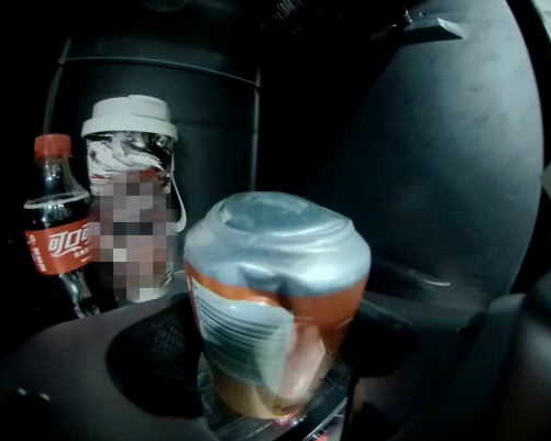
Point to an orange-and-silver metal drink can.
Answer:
(274, 282)

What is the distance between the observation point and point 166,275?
0.149 metres

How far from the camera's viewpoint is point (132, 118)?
0.273 feet

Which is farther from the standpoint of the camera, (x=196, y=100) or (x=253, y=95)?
(x=253, y=95)

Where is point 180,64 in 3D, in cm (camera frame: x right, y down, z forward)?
(-11.7, -19.8, 14.0)

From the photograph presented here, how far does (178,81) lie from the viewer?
0.148m

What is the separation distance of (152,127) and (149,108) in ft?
0.051

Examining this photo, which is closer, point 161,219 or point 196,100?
point 161,219

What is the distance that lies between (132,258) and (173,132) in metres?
0.124

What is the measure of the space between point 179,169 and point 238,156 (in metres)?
0.085

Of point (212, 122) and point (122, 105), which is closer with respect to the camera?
point (122, 105)

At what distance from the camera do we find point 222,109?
0.632ft

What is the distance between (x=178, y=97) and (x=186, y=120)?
1.26 inches

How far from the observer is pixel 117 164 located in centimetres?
8.8

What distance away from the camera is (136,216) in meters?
0.118

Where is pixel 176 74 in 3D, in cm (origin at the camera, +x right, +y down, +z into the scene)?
(-12.1, -18.2, 14.2)

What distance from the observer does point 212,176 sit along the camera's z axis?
213 millimetres

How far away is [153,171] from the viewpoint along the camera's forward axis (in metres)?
0.111

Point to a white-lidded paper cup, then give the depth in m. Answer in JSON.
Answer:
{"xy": [131, 144], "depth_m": 0.090}

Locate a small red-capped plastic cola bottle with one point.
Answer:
(56,243)
